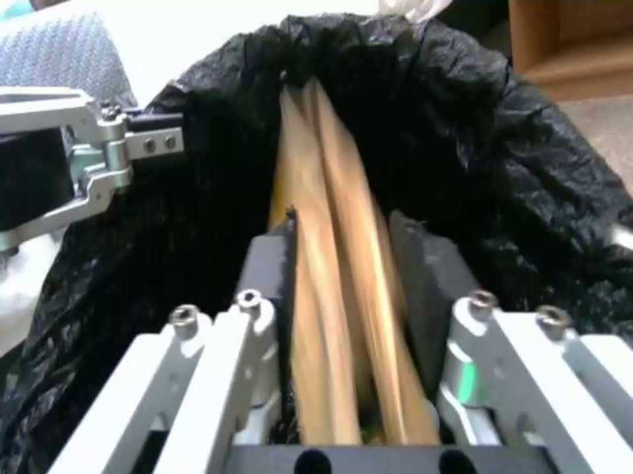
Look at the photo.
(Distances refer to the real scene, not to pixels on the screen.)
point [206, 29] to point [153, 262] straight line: 40.7 centimeters
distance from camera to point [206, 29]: 49.6 centimeters
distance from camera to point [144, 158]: 16.2 centimeters
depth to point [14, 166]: 12.1 centimeters
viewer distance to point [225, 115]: 19.0 centimeters
